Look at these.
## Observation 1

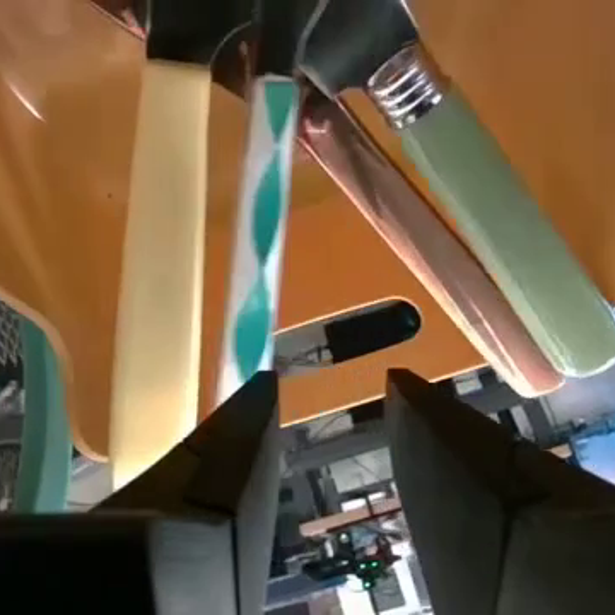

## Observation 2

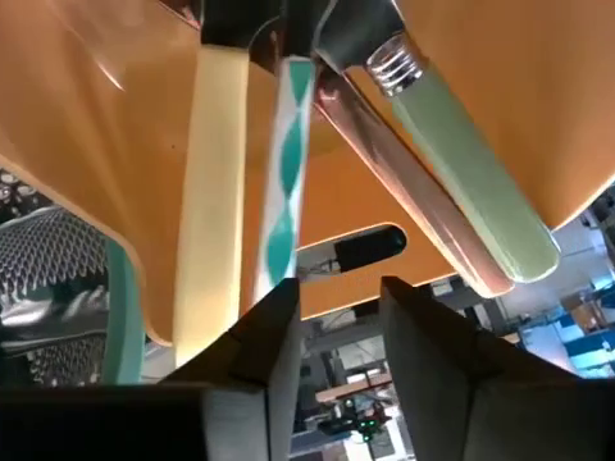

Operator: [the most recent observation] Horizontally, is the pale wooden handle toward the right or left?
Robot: left
